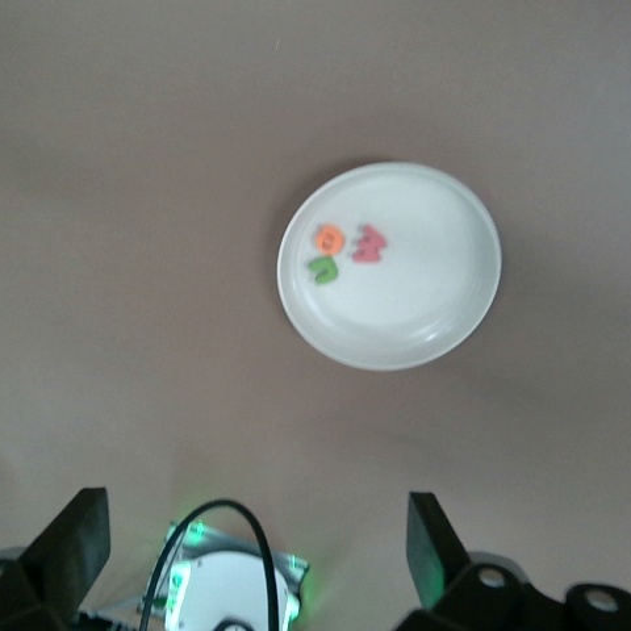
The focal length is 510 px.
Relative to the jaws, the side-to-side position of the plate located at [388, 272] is 0.100 m right.
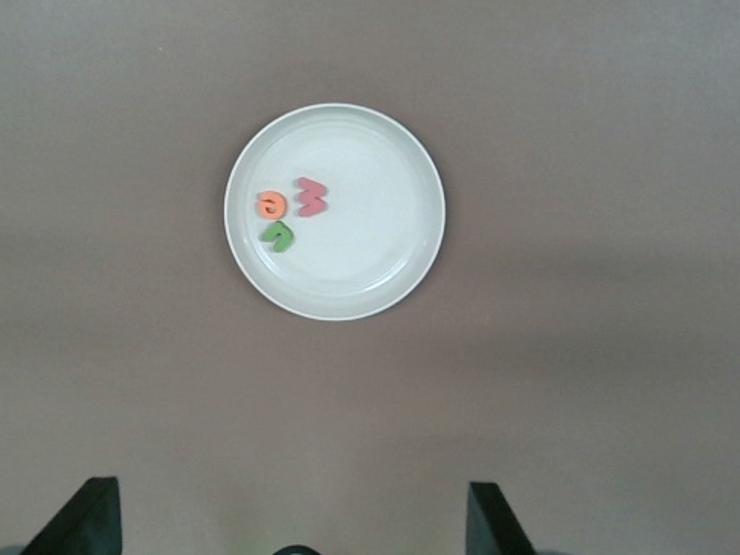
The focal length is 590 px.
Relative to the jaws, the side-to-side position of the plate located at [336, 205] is 0.013 m right.
